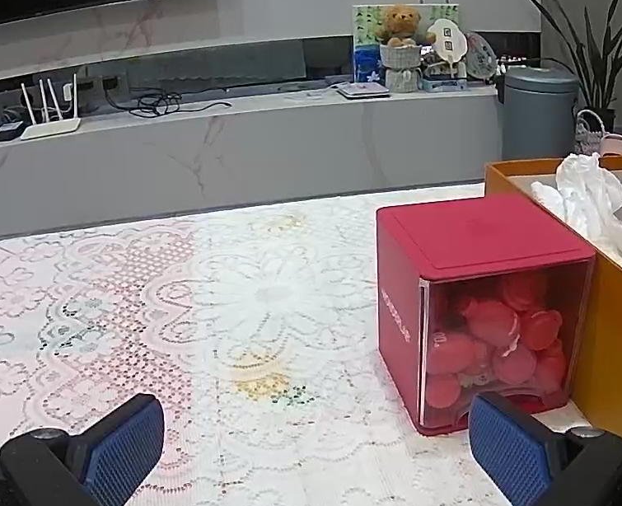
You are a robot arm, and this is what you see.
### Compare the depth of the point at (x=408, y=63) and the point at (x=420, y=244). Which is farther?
the point at (x=408, y=63)

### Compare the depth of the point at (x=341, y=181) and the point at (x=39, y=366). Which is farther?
the point at (x=341, y=181)

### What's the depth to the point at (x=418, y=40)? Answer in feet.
6.4 feet

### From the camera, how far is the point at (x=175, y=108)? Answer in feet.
6.2 feet

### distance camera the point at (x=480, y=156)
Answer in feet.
6.5 feet

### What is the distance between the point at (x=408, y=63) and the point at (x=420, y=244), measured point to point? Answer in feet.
5.5 feet

